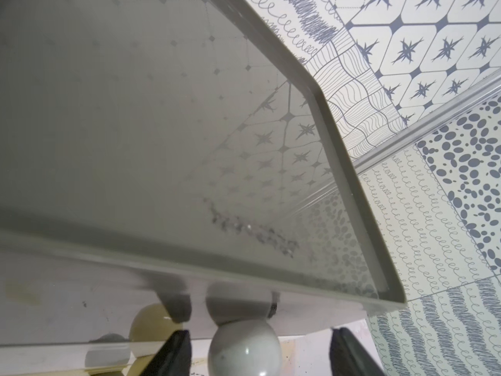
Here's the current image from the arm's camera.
Operator: Exercise: find the lateral displacement from the fingertips to the white knob at (243,360). Measure in centimeters.
Robot: left: 0.6
